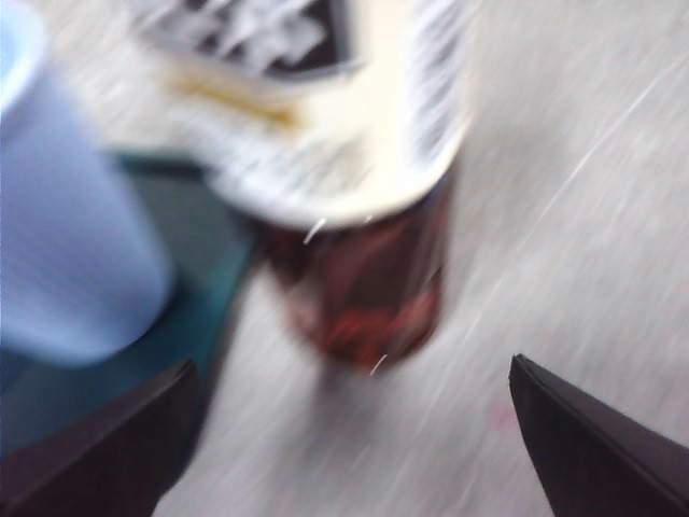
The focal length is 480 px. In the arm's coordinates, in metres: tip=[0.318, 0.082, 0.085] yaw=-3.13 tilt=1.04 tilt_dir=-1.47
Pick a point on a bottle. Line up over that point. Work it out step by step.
Bottle: at (361, 280)
Spot straight below the gripper: (380, 445)
Offset right in the picture ≈ 0.002 m
Offset up in the picture ≈ 0.021 m
Picture right, in the arm's axes = (cos(yaw), sin(yaw)) = (cos(-3.13), sin(-3.13)) = (-1.000, -0.012)
Picture up, in the arm's axes = (-sin(yaw), cos(yaw)) = (0.012, -1.000)
Move = offset right × picture right + offset up × picture up = 0.002 × (-1.000, -0.012) + 0.021 × (0.012, -1.000) = (-0.002, -0.021) m
New position = tip + move = (0.318, 0.082) + (-0.002, -0.021) = (0.316, 0.061) m
Distance to move = √((-0.002)² + (-0.021)²) = 0.021 m
Already lined up (within 0.02 m)? 0.021 ≥ 0.02, so no
